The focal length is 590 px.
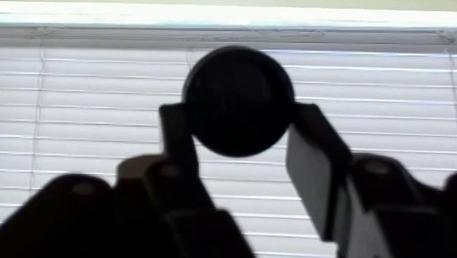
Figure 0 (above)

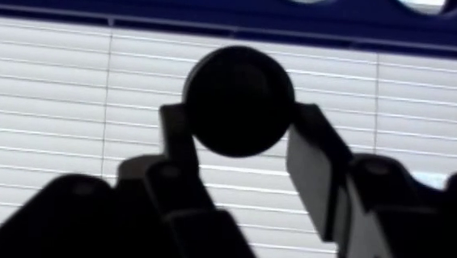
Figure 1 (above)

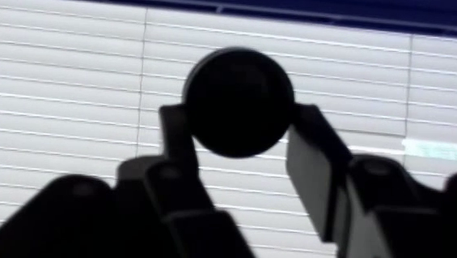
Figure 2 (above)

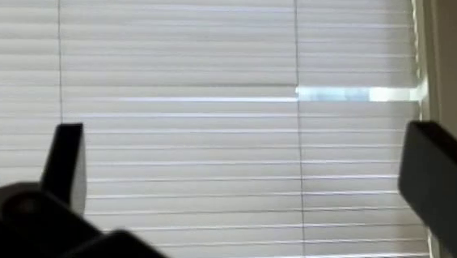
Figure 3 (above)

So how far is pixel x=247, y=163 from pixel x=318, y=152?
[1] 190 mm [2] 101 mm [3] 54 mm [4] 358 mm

2

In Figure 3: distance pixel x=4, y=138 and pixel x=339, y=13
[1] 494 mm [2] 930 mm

1

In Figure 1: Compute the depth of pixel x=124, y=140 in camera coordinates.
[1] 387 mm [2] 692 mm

2

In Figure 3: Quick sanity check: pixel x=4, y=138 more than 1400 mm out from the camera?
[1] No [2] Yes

1

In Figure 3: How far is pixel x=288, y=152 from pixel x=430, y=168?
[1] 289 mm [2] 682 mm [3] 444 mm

2

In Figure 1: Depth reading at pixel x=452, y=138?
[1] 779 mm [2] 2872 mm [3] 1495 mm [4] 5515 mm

1

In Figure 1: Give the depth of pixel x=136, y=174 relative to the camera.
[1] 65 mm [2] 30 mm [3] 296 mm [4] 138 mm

4

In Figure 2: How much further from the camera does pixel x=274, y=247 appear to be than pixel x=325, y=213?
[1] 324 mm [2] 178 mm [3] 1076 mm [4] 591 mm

4

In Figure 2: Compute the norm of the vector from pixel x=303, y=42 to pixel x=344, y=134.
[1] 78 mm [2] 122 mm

2

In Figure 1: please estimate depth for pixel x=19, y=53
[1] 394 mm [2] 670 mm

2

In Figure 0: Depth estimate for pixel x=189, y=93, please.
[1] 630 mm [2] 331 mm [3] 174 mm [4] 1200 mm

3

